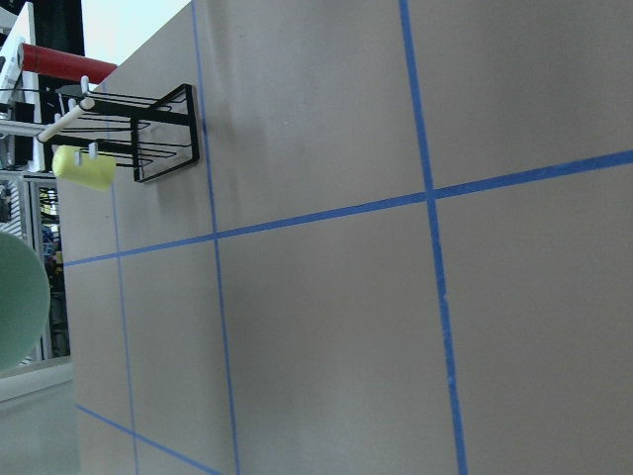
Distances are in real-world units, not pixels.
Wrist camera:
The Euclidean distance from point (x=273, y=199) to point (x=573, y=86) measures 38 centimeters.
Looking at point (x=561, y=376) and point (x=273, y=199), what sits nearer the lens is point (x=561, y=376).
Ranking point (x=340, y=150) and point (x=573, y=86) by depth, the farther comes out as point (x=340, y=150).
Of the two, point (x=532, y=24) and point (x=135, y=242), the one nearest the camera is point (x=532, y=24).
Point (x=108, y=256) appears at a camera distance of 100 centimeters.
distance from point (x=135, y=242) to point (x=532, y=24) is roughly 80 centimeters
